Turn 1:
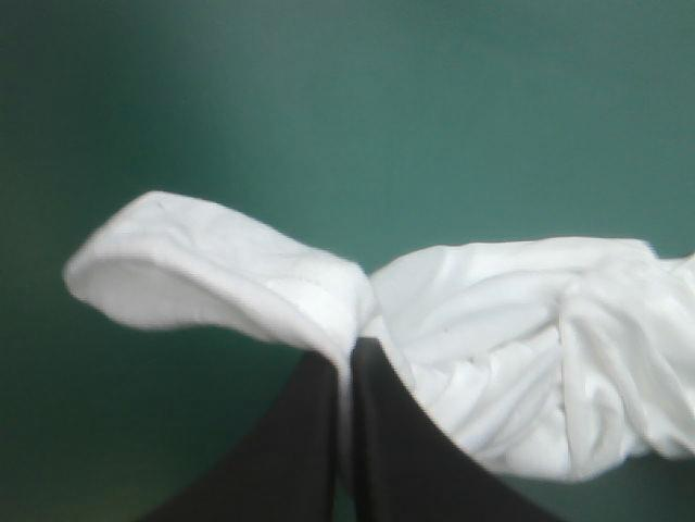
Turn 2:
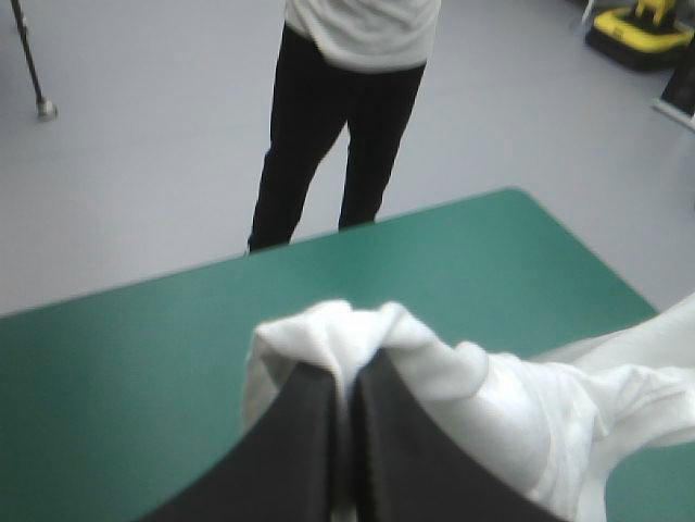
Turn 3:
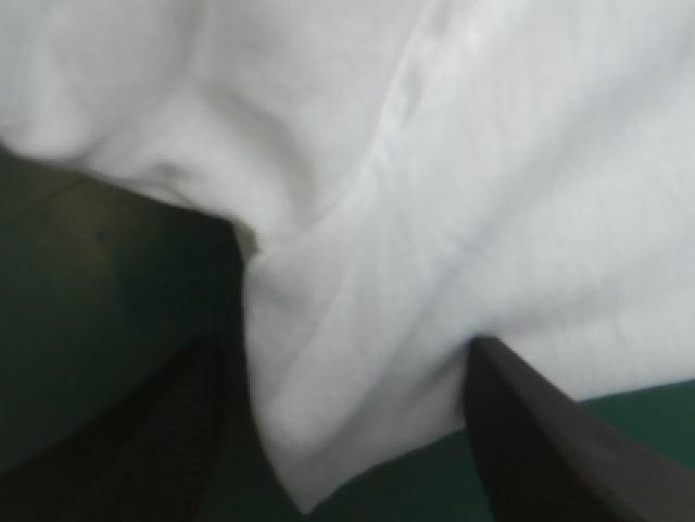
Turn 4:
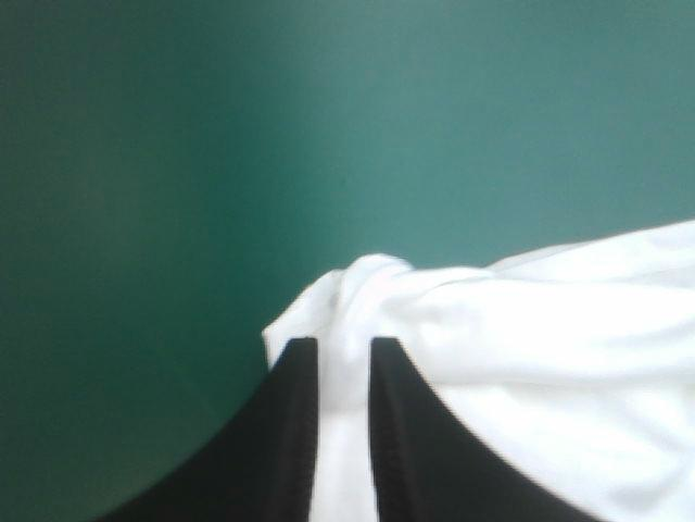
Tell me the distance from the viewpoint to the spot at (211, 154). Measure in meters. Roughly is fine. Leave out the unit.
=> 0.25
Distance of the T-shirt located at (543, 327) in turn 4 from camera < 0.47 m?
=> yes
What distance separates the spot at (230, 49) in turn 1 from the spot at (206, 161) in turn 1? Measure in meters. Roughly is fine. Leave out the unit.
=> 0.09
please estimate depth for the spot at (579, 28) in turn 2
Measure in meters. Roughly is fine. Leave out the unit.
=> 3.82
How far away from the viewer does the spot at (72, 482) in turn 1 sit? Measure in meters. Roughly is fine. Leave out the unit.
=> 0.35
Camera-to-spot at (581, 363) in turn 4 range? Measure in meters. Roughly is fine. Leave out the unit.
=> 0.21
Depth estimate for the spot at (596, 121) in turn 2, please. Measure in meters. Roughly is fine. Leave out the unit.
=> 2.89
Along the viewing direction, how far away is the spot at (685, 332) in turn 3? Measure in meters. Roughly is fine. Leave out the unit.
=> 0.12
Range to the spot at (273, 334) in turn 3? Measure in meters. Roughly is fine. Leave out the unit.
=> 0.11
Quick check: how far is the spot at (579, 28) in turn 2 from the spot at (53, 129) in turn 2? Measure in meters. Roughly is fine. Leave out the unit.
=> 3.41
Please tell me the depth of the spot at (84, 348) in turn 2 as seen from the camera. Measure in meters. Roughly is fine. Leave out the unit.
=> 0.68
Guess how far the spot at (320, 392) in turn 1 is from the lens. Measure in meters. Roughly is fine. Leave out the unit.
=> 0.09
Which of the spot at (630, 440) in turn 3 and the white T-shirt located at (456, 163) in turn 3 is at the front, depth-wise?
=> spot at (630, 440) in turn 3
